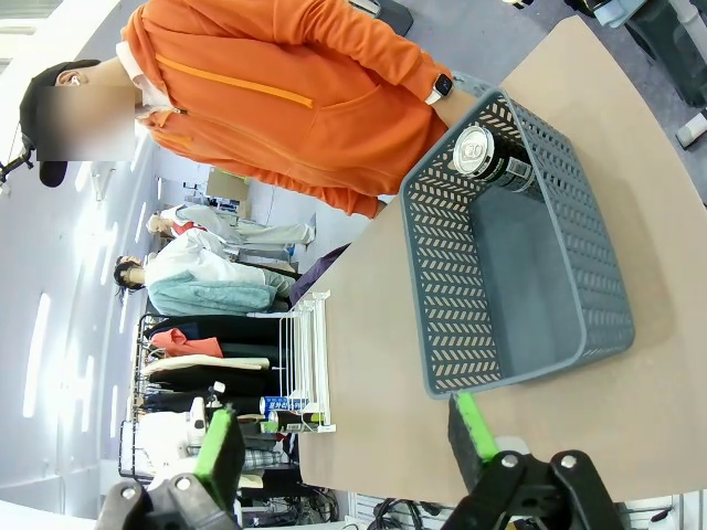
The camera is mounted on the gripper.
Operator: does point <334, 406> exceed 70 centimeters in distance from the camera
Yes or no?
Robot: Yes
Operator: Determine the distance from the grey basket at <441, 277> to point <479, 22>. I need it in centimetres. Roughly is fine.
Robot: 180 centimeters
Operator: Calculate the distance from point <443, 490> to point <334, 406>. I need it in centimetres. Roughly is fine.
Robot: 50 centimeters
